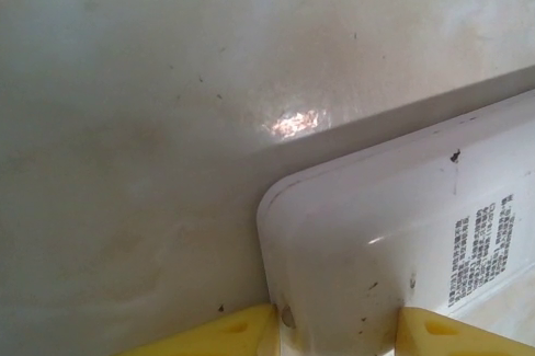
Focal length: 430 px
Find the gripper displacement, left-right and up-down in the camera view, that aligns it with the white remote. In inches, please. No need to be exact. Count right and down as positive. [1, -1]
